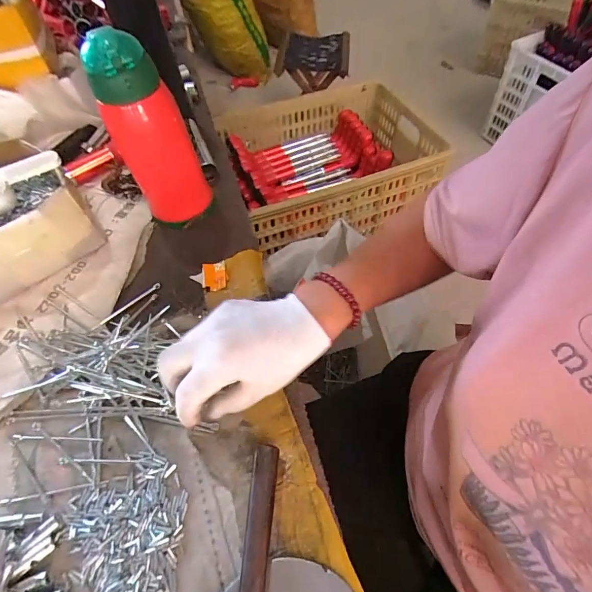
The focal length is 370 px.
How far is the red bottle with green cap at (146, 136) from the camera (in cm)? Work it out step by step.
Endpoints: (97, 28), (192, 220)
True size ≈ 24.1 cm
Size in pixels = √((192 − 97)² + (220 − 28)²) = 214 px
Depth = focal length × true size ÷ size in pixels = 370 × 24.1 ÷ 214 = 41.7 cm
